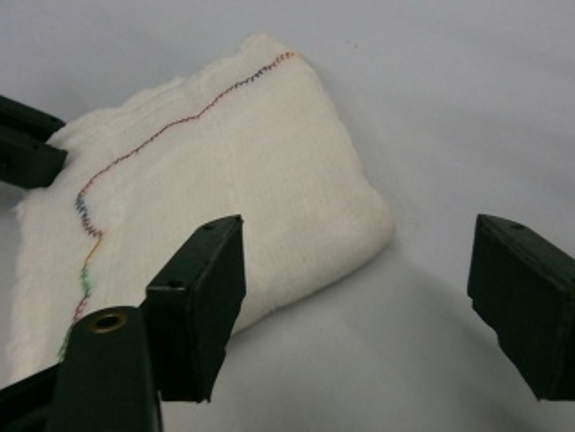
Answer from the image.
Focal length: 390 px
Question: What's the range from the camera to the spot at x=399, y=378? Tell me briefly.
Answer: The camera is 114mm from the spot at x=399, y=378.

Question: How far off is the cloth near x=216, y=180 from whoever took this picture? Tell me briefly.
Answer: Depth: 158mm.

Question: Which object, the spot at x=175, y=312 or the spot at x=225, y=117, has more distance to the camera? Tell me briefly.
Answer: That would be the spot at x=225, y=117.

Question: how far between the spot at x=527, y=252 and the cloth near x=216, y=180
Tell me briefly.
Answer: Roughly 116mm in a straight line.

Question: The spot at x=214, y=81 and the spot at x=85, y=326: which of them is farther from the lens? Tell me briefly.
Answer: Looks like the spot at x=214, y=81.

Question: Checking: how far is the spot at x=214, y=81 from the spot at x=85, y=326? Tell me briefly.
Answer: approx 154mm

